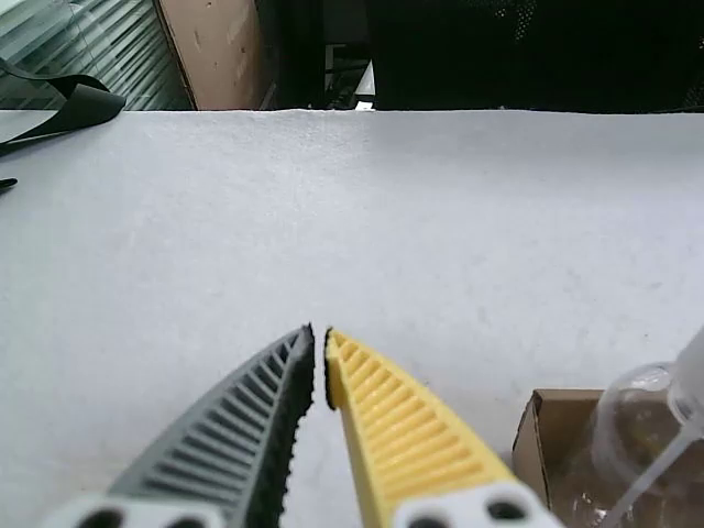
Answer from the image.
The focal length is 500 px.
Q: How far would I have to move to get from the black strap near (66,110) to the surface at (277,30) in a straight line?
A: 40.1 inches
Q: Depth difference? the surface at (84,151) vs. the surface at (674,451).
A: 12.5 inches
Q: Say how far the surface at (413,413) is from the surface at (674,451).
A: 3.3 inches
Q: Depth reading at the surface at (240,143)?
A: 16.8 inches
Q: Determine the distance from the surface at (240,143) to the surface at (243,86).
A: 37.5 inches
Q: Answer this for the image: the black strap near (66,110) closer to the camera than the surface at (277,30)? Reply YES or NO.
A: YES
Q: In this image, which is closer: the surface at (243,86) or the surface at (413,413)?
A: The surface at (413,413)
Q: Less than 7 inches between the lens and the surface at (376,396)? Reply YES or NO.
A: YES
